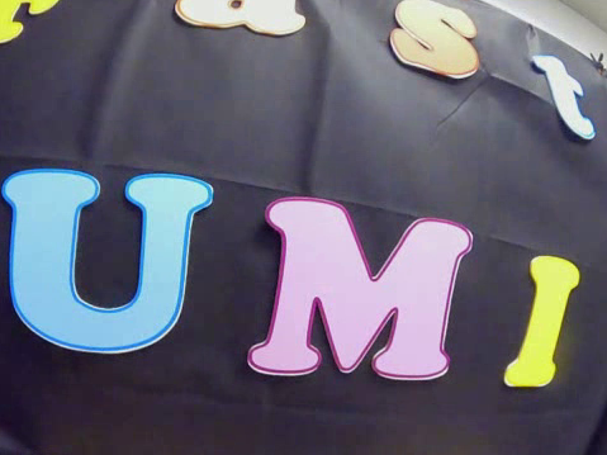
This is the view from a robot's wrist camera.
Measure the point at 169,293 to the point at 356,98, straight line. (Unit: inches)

19.5 in.

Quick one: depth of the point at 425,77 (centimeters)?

73.0 cm.

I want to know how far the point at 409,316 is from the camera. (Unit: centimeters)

64.8 cm.

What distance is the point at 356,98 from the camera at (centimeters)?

69.4 cm.

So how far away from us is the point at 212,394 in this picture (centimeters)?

58.5 cm.

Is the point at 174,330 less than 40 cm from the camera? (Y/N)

N.

